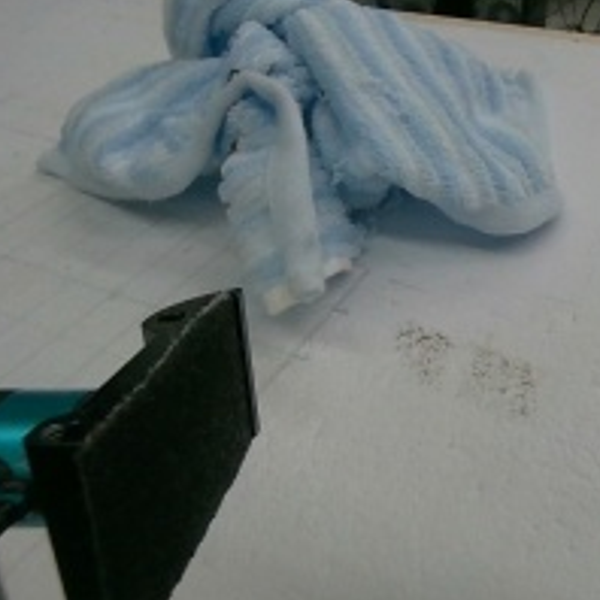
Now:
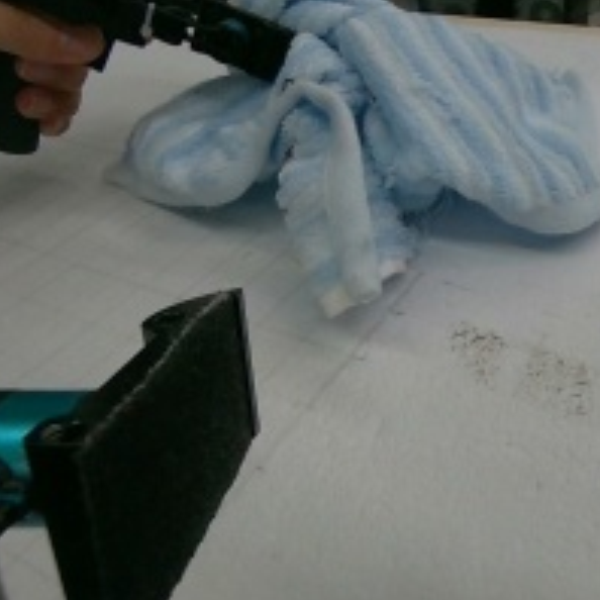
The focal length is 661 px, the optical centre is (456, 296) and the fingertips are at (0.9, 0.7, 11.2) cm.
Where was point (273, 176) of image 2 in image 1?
[217, 169]
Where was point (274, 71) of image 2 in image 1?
[219, 60]
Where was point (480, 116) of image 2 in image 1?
[430, 114]
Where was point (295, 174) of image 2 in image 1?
[239, 167]
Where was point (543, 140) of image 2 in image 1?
[494, 140]
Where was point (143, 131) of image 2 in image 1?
[80, 120]
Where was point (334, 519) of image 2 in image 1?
[270, 522]
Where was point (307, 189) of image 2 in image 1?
[251, 183]
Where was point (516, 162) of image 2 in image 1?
[465, 161]
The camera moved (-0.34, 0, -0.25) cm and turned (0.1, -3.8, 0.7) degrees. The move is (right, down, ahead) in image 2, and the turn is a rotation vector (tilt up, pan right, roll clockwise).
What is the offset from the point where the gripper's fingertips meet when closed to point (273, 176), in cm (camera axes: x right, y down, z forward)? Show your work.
Same point in image 1: (217, 169)
Lens distortion: small
Without the rotation = (217, 169) rotated by (-0.1, 3.8, -0.7) degrees = (264, 175)
Disparity in x = 264 - 273 = -9 px, too small to triangulate
Estimated depth: about 30.8 cm
Right of the camera = (x - centre x) * depth / focal length = (273 - 456) * 30.8 / 661 = -8.5 cm
Down from the camera = (y - centre y) * depth / focal length = (176 - 296) * 30.8 / 661 = -5.6 cm
Offset = (right, down, depth) - fingertips = (-8.5, -5.6, 30.8) - (0.9, 0.7, 11.2) = (-9.4, -6.3, 19.6) cm
Would the fingertips close on that exact spot? no
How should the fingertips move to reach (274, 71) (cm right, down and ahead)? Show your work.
Same point in image 1: (219, 60)
Lens distortion: small
Without the rotation = (219, 60) rotated by (-0.1, 3.8, -0.7) degrees = (265, 69)
Disparity in x = 265 - 274 = -9 px, too small to triangulate
Estimated depth: about 28.3 cm
Right of the camera = (x - centre x) * depth / focal length = (274 - 456) * 28.3 / 661 = -7.8 cm
Down from the camera = (y - centre y) * depth / focal length = (71 - 296) * 28.3 / 661 = -9.6 cm
Offset = (right, down, depth) - fingertips = (-7.8, -9.6, 28.3) - (0.9, 0.7, 11.2) = (-8.7, -10.3, 17.1) cm
Would the fingertips close on that exact spot? no
